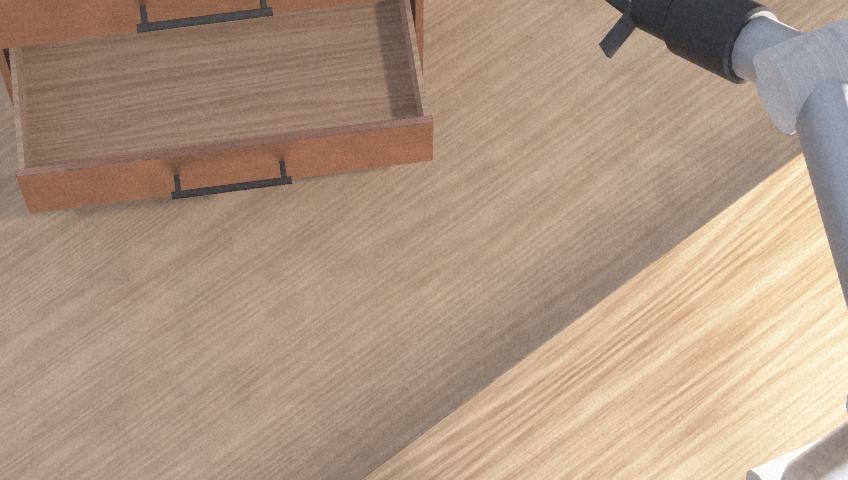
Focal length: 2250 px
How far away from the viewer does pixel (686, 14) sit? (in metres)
1.94
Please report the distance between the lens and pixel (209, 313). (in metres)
3.26
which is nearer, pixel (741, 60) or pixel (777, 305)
pixel (741, 60)
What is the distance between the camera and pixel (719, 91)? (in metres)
3.42
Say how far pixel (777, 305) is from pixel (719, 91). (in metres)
1.14
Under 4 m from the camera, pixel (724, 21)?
Yes
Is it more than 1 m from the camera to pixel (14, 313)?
Yes
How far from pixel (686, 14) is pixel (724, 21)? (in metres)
0.04
